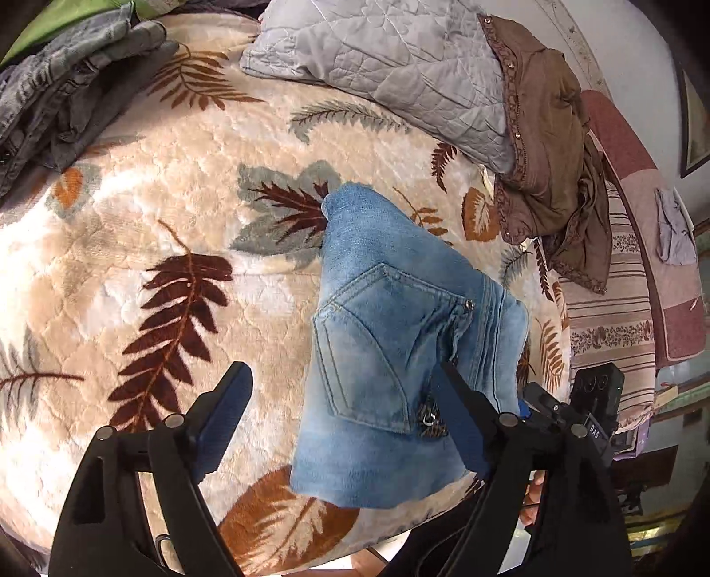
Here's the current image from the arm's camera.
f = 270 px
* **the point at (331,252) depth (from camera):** 0.181 m
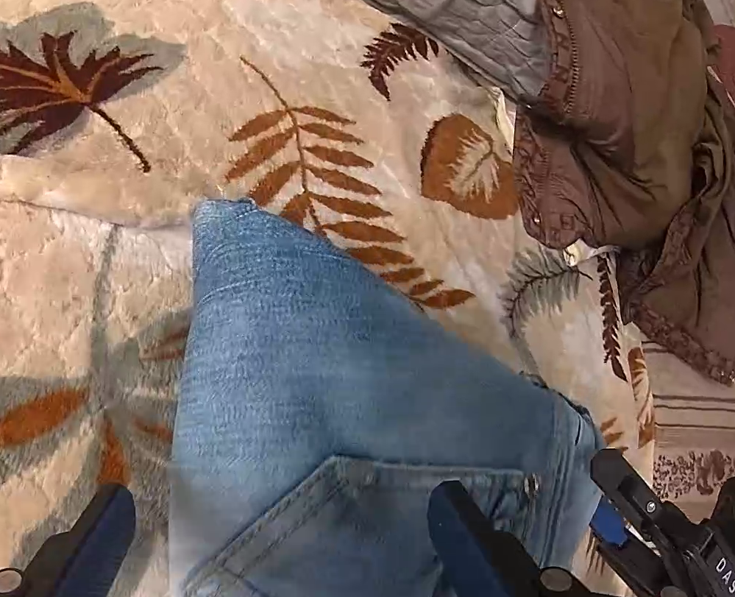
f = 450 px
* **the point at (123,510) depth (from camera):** 0.091 m
